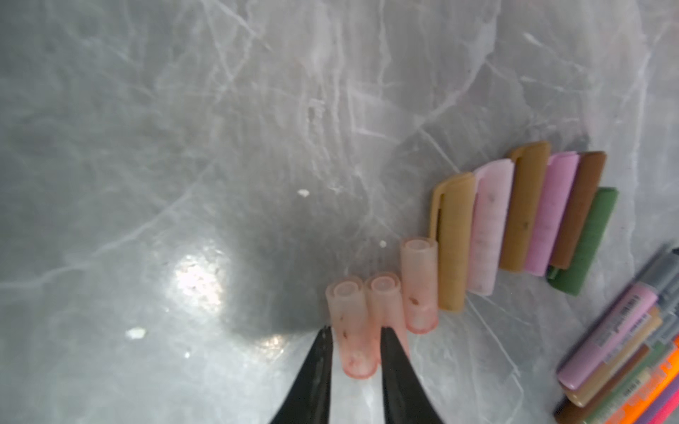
[request] Please tell me the depth of the spot at pixel <568, 364> as seen from the camera.
[reply] about 0.156 meters
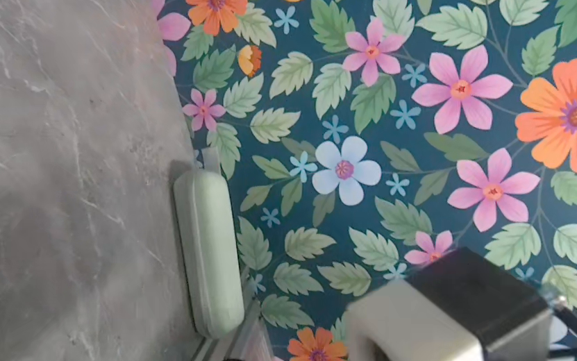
[request] Please tell me the depth of the spot at pixel <446, 103> as seen from the camera.
[reply] about 0.607 meters
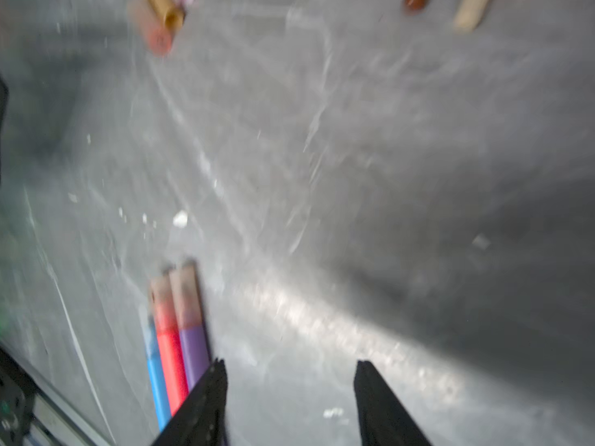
[request] Please tell me the depth of the spot at pixel <251, 137> as seen from the camera.
[reply] about 0.167 meters
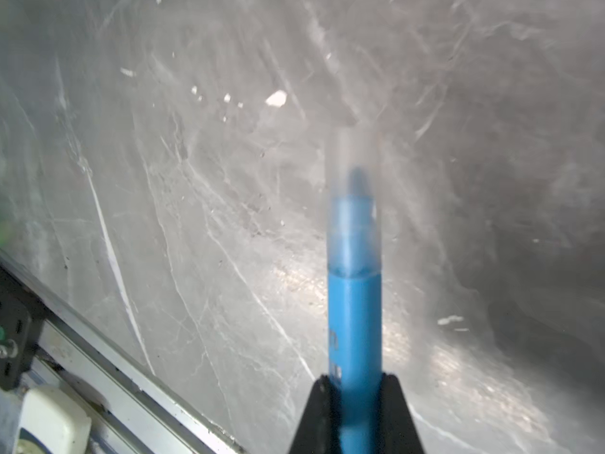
[request] Please tell me the depth of the spot at pixel <230, 183> as seen from the camera.
[reply] about 0.209 meters
